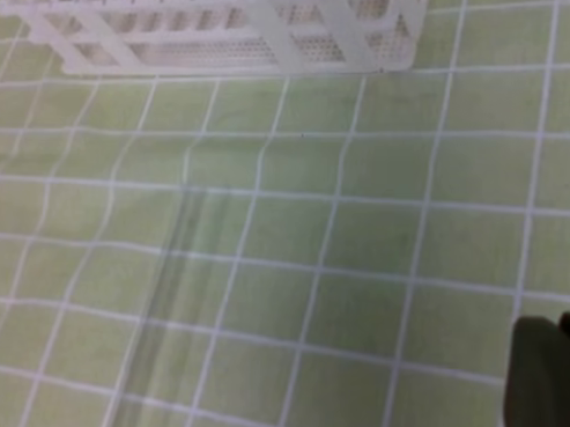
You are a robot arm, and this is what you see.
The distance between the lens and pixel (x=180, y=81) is 0.441 m.
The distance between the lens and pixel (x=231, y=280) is 0.363 m.
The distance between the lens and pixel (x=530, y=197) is 0.320 m.
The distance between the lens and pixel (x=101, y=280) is 0.395 m.
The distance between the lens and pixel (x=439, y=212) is 0.334 m.
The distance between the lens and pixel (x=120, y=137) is 0.439 m.
